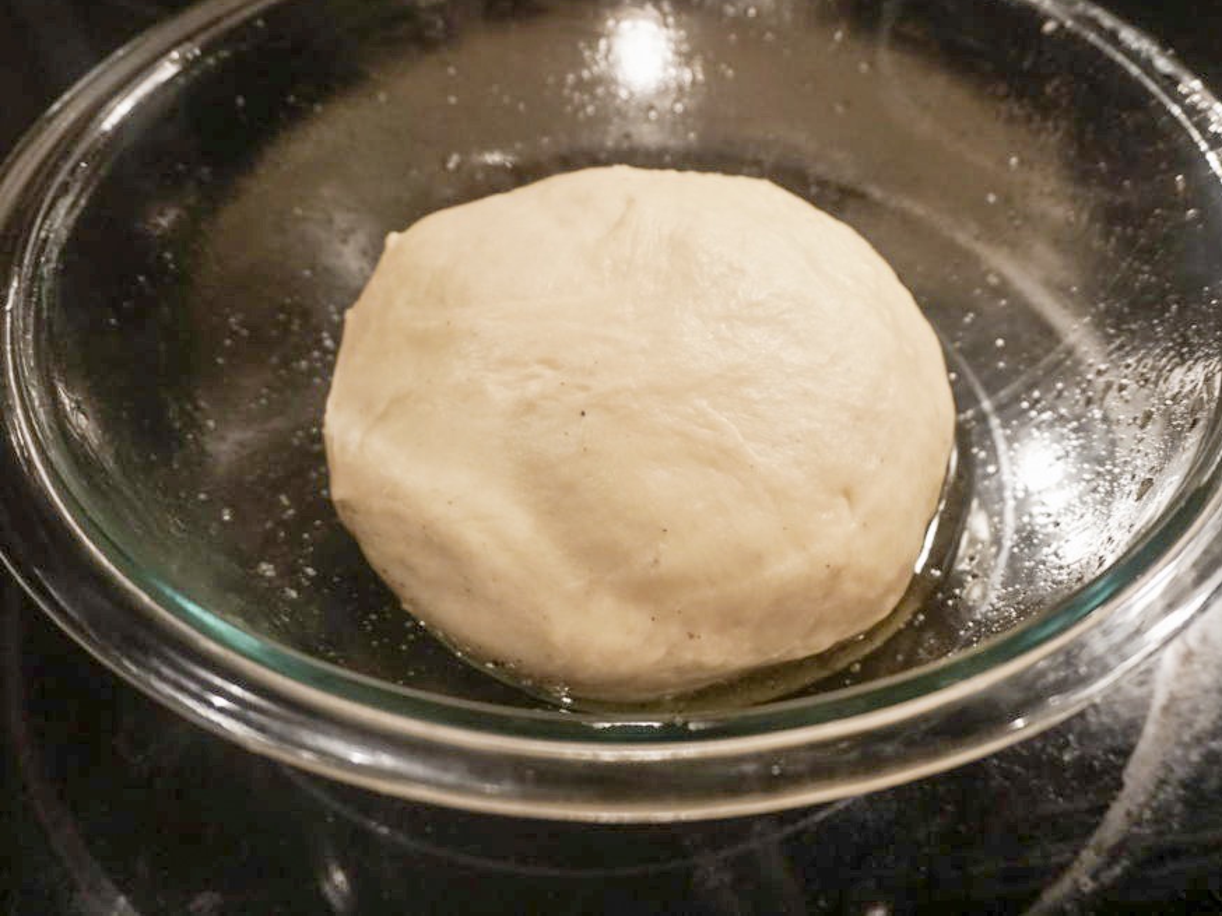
Planning a pinch grasp on the dough ball: how wide is it? 14 centimeters
